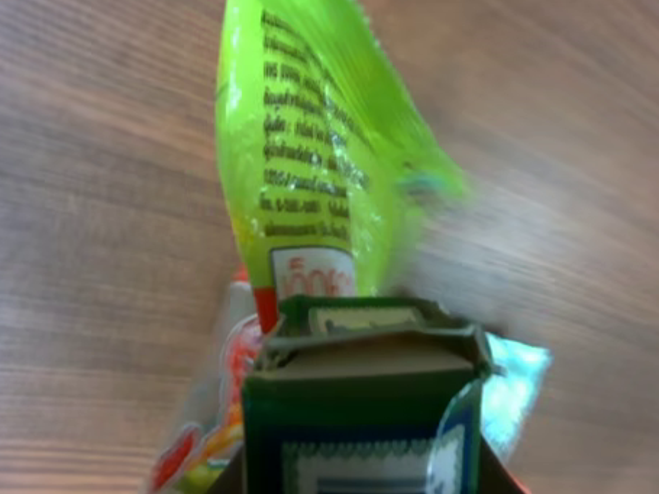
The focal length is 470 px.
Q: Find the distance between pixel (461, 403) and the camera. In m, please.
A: ~0.053 meters
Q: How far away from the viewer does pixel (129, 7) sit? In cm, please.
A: ~14.8 centimeters
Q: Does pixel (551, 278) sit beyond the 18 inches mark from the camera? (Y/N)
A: N
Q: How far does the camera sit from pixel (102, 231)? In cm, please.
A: ~16.8 centimeters
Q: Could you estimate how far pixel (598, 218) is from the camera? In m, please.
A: ~0.244 meters
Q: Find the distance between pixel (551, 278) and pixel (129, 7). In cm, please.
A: ~22.7 centimeters
